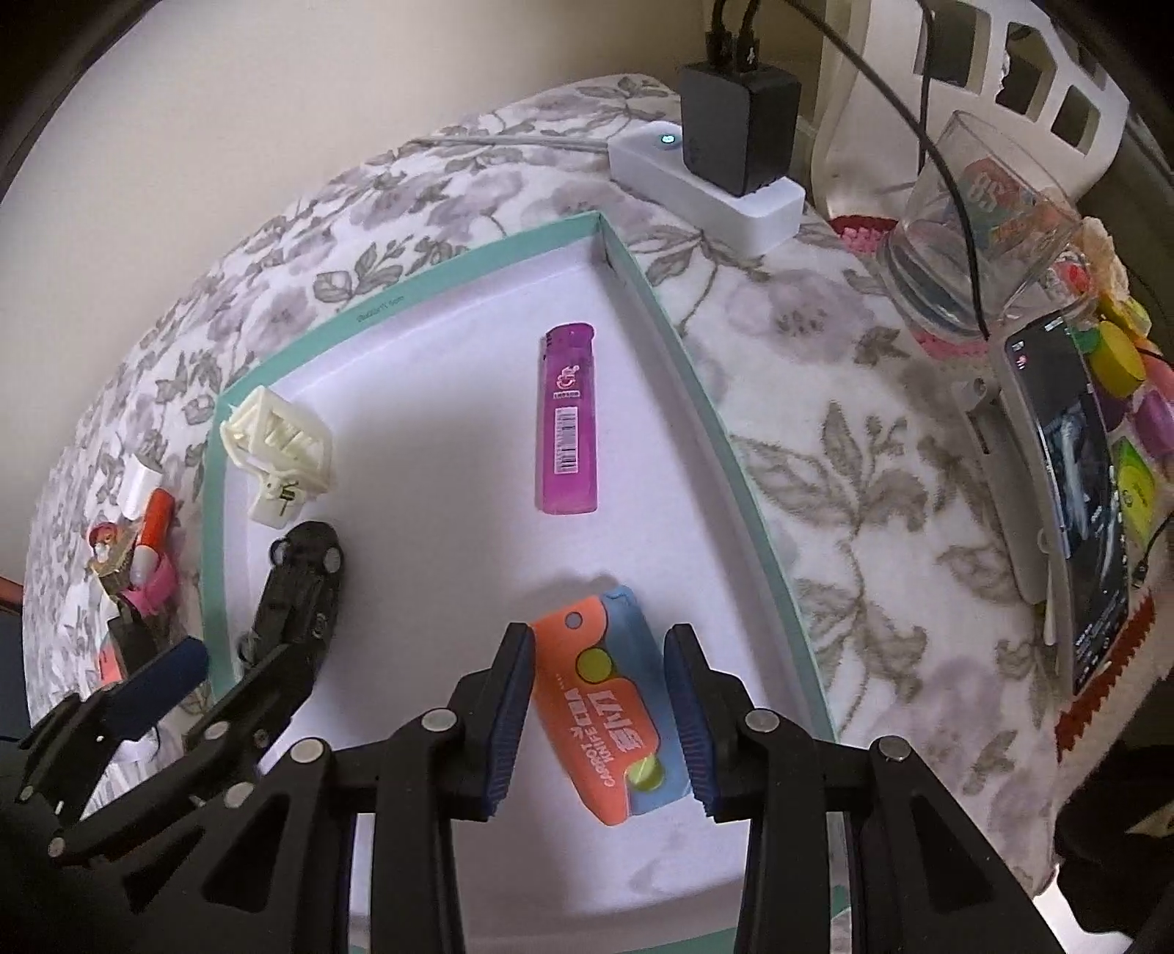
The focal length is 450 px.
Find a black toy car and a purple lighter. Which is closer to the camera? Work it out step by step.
Black toy car: pixel (299, 601), depth ≈ 14.4 cm
Purple lighter: pixel (569, 365), depth ≈ 16.8 cm
Depths: 14.4 < 16.8
Answer: black toy car
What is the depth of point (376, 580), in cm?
16.7
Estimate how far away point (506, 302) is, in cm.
19.6
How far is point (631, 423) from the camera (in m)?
0.17
